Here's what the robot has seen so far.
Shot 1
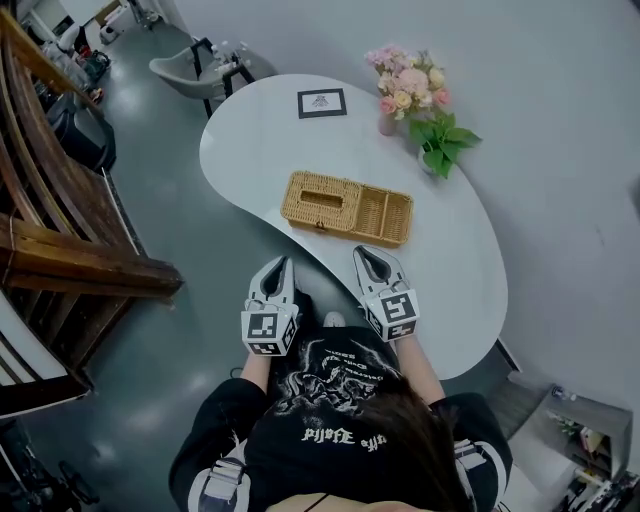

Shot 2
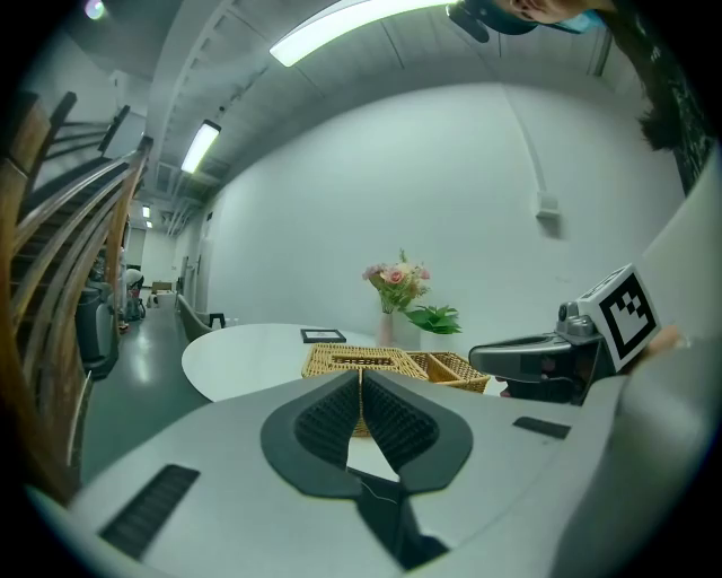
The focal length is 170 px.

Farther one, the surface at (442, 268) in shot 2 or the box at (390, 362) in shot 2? the surface at (442, 268) in shot 2
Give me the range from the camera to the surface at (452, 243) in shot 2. 600 mm
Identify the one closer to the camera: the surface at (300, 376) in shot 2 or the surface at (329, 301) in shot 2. the surface at (300, 376) in shot 2
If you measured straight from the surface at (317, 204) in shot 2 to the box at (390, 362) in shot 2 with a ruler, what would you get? 969 mm
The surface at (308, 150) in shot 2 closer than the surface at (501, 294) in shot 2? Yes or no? no
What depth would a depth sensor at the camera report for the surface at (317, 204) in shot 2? 950 mm
